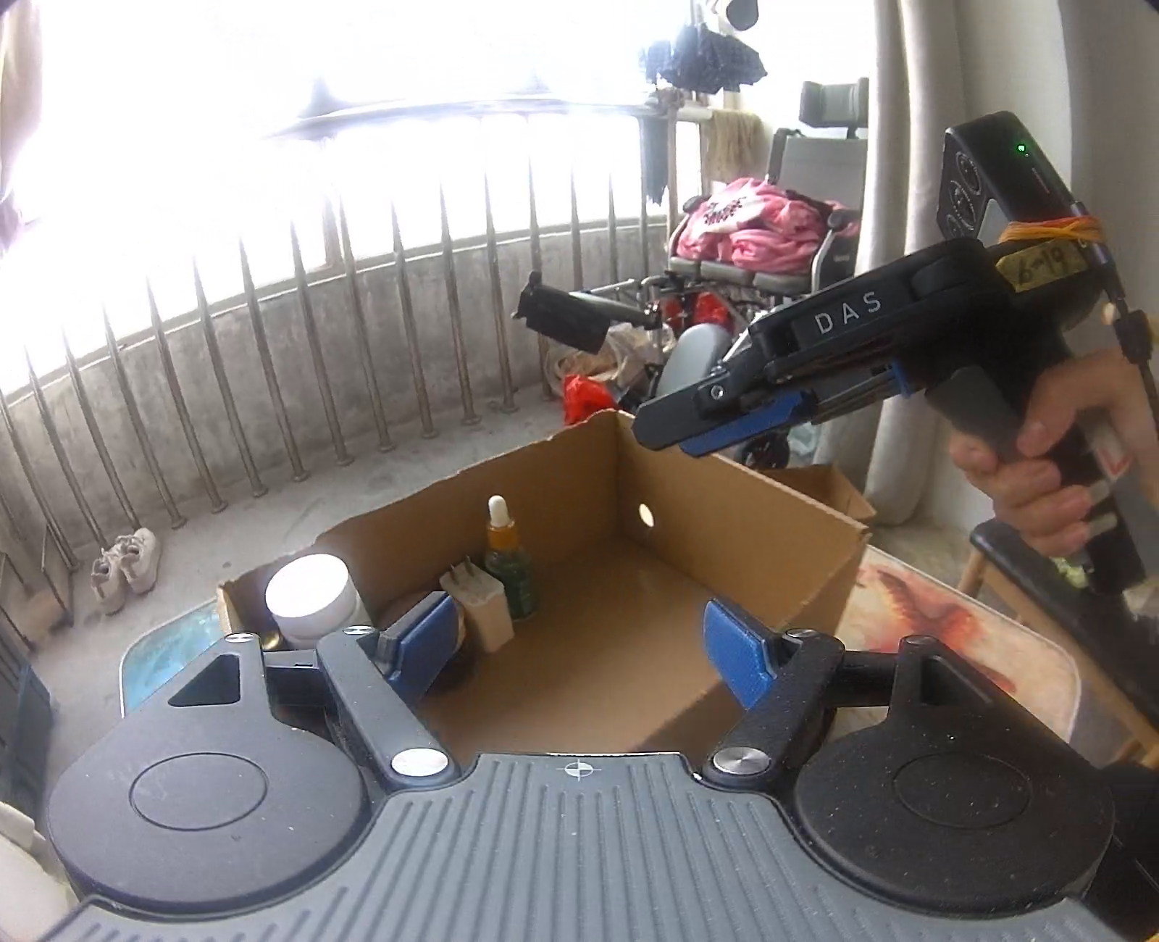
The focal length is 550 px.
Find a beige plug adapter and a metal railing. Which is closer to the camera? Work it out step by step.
Beige plug adapter: pixel (484, 611), depth ≈ 35.0 cm
Metal railing: pixel (363, 348), depth ≈ 146.8 cm
Comparison: 35.0 < 146.8
Closer: beige plug adapter
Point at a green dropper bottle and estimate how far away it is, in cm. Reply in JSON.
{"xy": [509, 569], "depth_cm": 36.8}
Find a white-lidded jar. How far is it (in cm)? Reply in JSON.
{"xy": [314, 598], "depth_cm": 26.4}
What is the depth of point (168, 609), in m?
1.019
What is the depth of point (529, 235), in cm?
159.3
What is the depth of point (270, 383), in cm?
135.4
